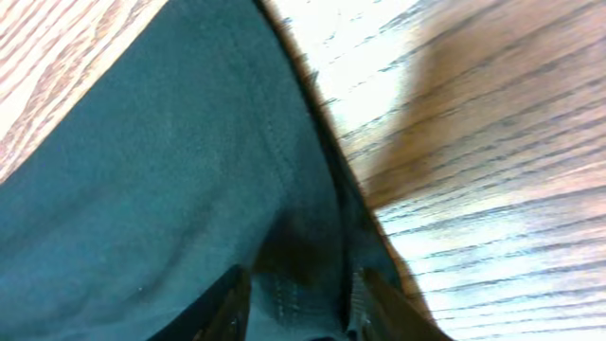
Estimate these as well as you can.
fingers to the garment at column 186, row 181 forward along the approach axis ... 4 cm
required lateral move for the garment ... left
